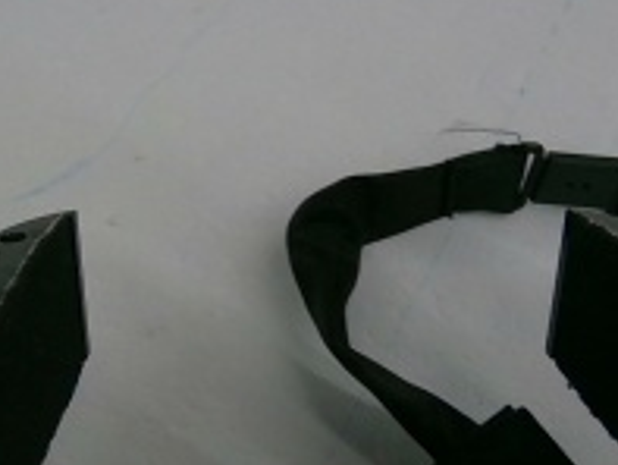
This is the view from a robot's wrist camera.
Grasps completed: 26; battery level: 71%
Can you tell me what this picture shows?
A dark strap with a buckle lies curved on a pale surface, between the two black jaws of a gripper.

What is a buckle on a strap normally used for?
Fastening or adjusting the strap

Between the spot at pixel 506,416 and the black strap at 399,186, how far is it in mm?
52

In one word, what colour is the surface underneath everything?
White

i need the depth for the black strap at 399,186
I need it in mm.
137

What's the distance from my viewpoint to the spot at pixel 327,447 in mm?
117

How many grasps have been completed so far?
So far, 26 grasps have been completed.

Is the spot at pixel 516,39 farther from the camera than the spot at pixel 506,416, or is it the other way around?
spot at pixel 516,39

